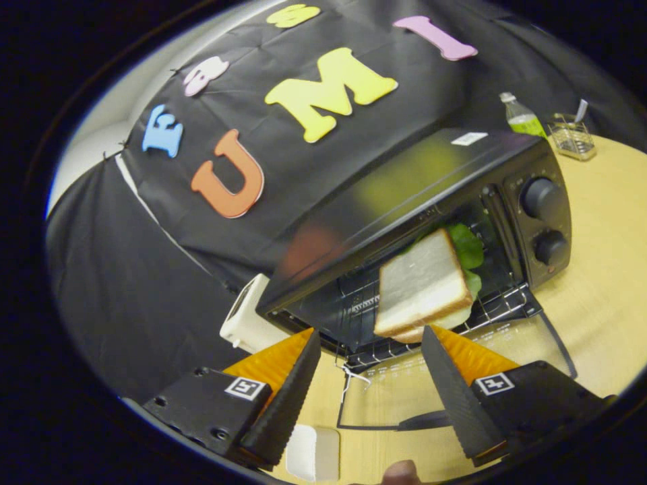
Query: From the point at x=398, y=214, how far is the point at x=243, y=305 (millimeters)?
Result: 433 millimeters
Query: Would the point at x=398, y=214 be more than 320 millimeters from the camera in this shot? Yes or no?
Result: no
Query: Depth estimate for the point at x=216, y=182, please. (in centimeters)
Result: 76.1 centimeters
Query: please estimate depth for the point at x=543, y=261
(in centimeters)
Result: 12.3 centimeters
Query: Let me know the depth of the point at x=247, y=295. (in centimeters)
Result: 49.4 centimeters
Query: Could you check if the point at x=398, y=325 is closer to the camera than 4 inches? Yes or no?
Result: no
